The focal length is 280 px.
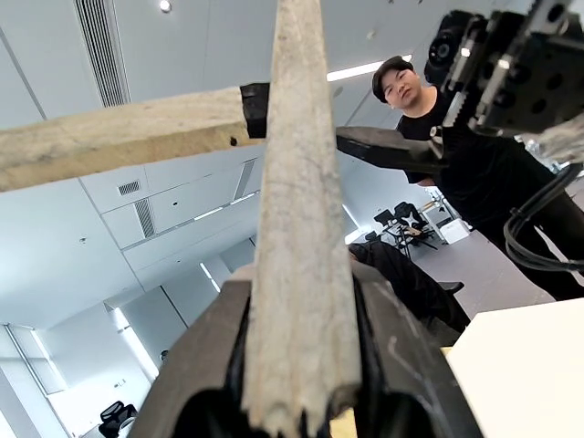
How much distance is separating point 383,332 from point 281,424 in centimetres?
3.0

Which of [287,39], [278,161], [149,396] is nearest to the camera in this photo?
[149,396]

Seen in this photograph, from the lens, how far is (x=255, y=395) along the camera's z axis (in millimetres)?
64

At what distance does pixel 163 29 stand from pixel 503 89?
1.880 m

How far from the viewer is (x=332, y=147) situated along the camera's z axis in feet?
0.296

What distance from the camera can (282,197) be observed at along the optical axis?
7.9cm

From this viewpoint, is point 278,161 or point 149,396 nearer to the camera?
point 149,396

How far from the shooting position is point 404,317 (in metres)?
0.063

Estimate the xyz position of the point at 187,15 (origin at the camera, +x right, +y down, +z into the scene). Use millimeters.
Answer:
(-609, -1213, 1480)

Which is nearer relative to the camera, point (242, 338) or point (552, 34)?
point (242, 338)

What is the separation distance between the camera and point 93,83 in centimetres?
148.1

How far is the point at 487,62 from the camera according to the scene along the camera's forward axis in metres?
0.174

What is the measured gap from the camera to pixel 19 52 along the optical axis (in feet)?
3.881

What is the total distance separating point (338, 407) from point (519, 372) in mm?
545

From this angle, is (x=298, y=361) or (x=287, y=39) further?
(x=287, y=39)

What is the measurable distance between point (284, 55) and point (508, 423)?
0.507m

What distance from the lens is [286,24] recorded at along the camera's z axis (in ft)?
0.424

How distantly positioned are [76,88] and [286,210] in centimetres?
198.5

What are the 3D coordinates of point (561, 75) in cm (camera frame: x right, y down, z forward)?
(13.8, -8.8, 14.3)

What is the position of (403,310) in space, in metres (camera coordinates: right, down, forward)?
(0.024, 0.016, 0.066)

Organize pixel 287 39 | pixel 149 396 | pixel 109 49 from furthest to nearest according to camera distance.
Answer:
pixel 109 49, pixel 287 39, pixel 149 396

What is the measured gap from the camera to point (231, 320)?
0.226 feet

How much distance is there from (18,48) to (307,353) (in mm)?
1873
